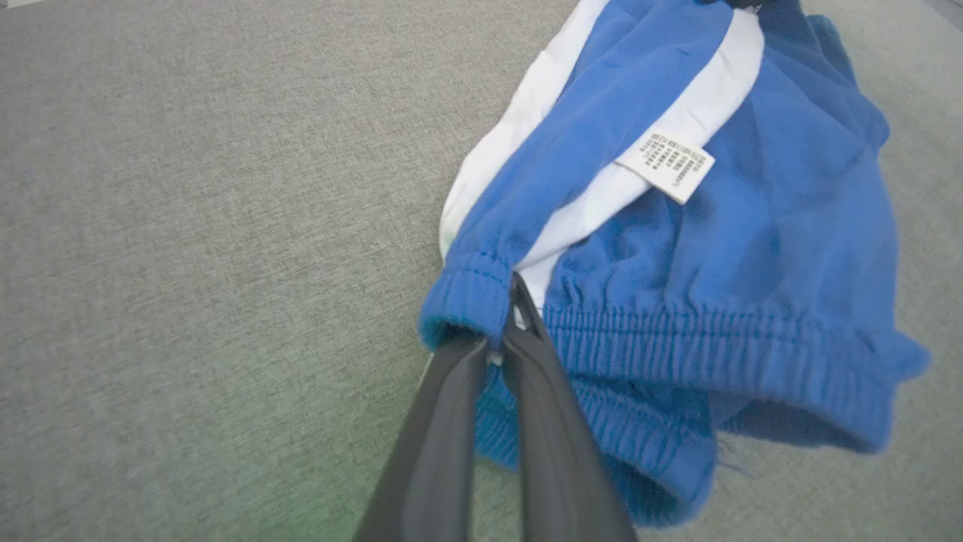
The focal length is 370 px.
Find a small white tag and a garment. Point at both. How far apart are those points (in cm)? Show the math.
Small white tag: pixel (673, 164), depth ≈ 13.0 cm
Garment: pixel (643, 290), depth ≈ 10.8 cm
Difference across the image ≈ 4.8 cm
Depth difference = 13.0 - 10.8 = 2.2 cm
Total distance = √(difference across the image² + depth difference²) = √(4.8² + 2.2²) = 5.3 cm
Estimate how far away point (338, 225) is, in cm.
12.8
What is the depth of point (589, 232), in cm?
12.1
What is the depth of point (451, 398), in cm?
6.6
